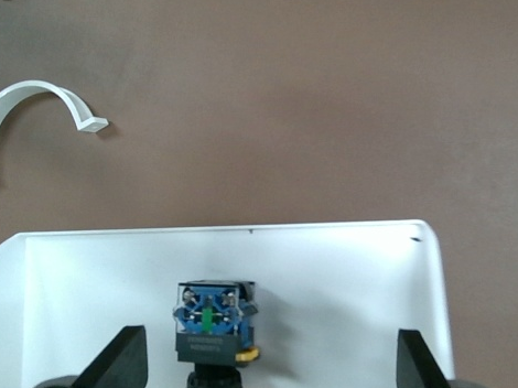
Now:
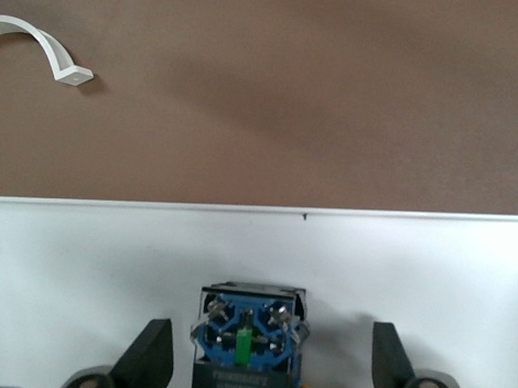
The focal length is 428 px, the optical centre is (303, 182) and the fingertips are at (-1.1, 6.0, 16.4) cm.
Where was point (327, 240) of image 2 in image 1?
[267, 246]
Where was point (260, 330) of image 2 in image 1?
[217, 309]
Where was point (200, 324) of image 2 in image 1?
[178, 307]
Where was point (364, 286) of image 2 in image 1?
[294, 276]
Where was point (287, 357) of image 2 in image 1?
[233, 325]
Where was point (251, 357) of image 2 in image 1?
[212, 326]
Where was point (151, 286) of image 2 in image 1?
[151, 286]
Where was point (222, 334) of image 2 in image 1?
[193, 313]
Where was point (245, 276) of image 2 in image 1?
[214, 274]
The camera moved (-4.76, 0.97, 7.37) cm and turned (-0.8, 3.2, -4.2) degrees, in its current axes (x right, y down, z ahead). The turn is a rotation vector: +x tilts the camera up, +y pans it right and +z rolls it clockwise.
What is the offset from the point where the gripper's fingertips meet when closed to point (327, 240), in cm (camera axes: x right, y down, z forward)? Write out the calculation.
In image 1: (267, 246)
Lens distortion: small
With the camera's turn undone = (267, 246) rotated by (0.8, -3.2, 4.2) degrees = (238, 237)
Disparity in x = 238 − 327 = -89 px
Pixels from centre = 238 − 303 = -65 px
Depth = (focal length × move right − pixels from centre × move ahead) ÷ disparity = (428 × (-4.76) − (-65) × 7.37) ÷ (-89) = (-2037.28 − (-479.05)) ÷ (-89) = -1558.23 ÷ (-89) = 17.5 cm
Right of the camera = (x − centre x) × depth ÷ focal length = (327 − 303) × 17.5 ÷ 428 = 1.0 cm
Down from the camera = (y − centre y) × depth ÷ focal length = (240 − 182) × 17.5 ÷ 428 = 2.4 cm
Offset = (right, down, depth) − fingertips = (1.0, 2.4, 17.5) − (-1.1, 6.0, 16.4) = (2.1, -3.6, 1.1) cm
Would the fingertips close on that exact spot? no
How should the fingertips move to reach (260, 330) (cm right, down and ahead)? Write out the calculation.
In image 1: (217, 309)
Lens distortion: small
With the camera's turn undone = (217, 309) rotated by (0.8, -3.2, 4.2) degrees = (183, 297)
Disparity in x = 183 − 260 = -77 px
Pixels from centre = 183 − 303 = -120 px
Depth = (focal length × move right − pixels from centre × move ahead) ÷ disparity = (428 × (-4.76) − (-120) × 7.37) ÷ (-77) = (-2037.28 − (-884.4)) ÷ (-77) = -1152.88 ÷ (-77) = 15.0 cm
Right of the camera = (x − centre x) × depth ÷ focal length = (260 − 303) × 15.0 ÷ 428 = -1.5 cm
Down from the camera = (y − centre y) × depth ÷ focal length = (330 − 182) × 15.0 ÷ 428 = 5.2 cm
Offset = (right, down, depth) − fingertips = (-1.5, 5.2, 15.0) − (-1.1, 6.0, 16.4) = (-0.4, -0.8, -1.4) cm
Would the fingertips close on that exact spot? yes
